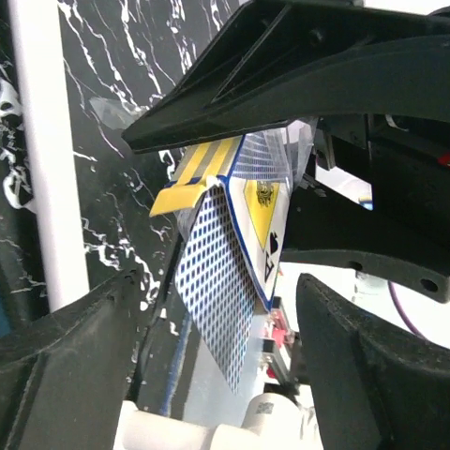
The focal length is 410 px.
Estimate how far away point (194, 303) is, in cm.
11.3
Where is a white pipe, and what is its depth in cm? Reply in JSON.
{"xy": [70, 267], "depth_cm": 25.8}
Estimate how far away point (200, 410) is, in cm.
54.6
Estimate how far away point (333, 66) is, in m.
0.119
